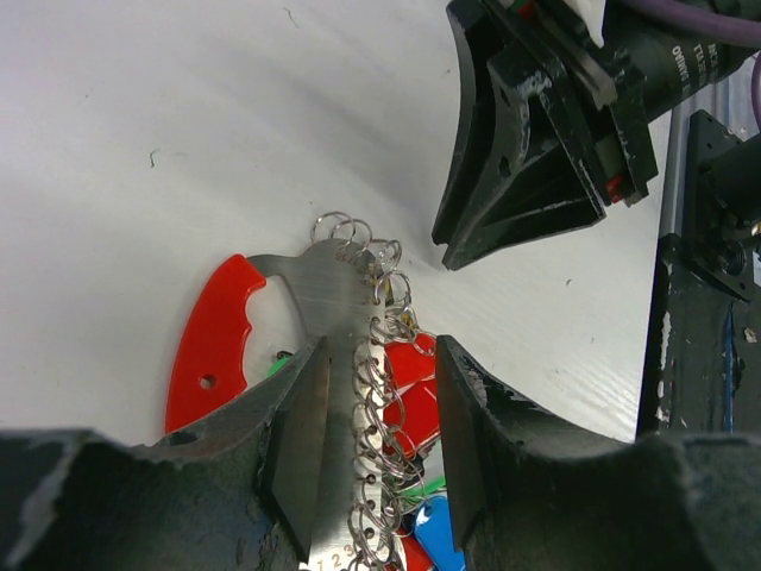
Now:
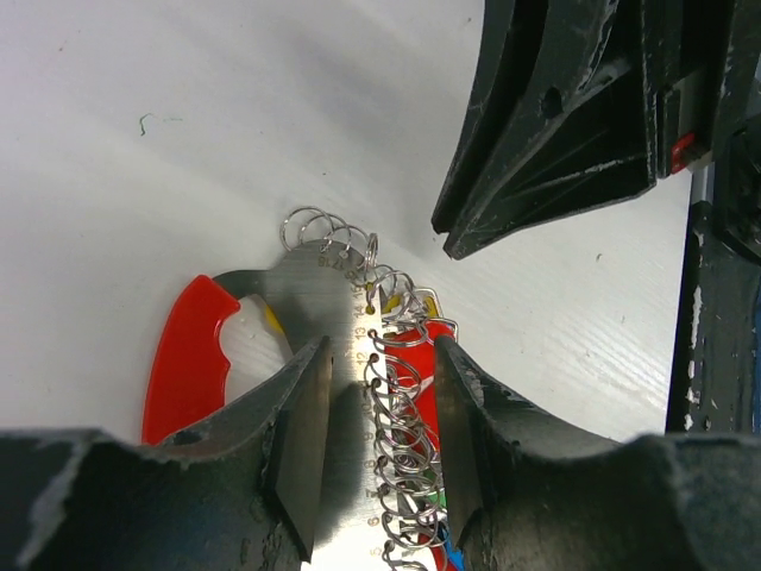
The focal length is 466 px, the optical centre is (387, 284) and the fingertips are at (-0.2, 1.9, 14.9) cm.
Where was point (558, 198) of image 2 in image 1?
[528, 226]
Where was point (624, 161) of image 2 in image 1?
[573, 201]
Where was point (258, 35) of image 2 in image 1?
[258, 83]
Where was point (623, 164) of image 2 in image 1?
[572, 204]
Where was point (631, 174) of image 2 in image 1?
[582, 210]
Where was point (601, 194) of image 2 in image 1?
[562, 223]
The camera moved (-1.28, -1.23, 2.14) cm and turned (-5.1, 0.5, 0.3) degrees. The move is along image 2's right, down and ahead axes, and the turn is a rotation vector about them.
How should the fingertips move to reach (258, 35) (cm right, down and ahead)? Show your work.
In image 1: (258, 83)
Lens distortion: small, but the point shifts too little to triangulate reliably
Depth ≈ 22.1 cm
Right of the camera ≈ -6.2 cm
Down from the camera ≈ -12.0 cm
Offset = (right, down, depth) - fingertips = (-6.2, -12.0, 22.1) - (-0.2, 1.9, 14.9) = (-6.0, -13.9, 7.2) cm
Between the fingers? no
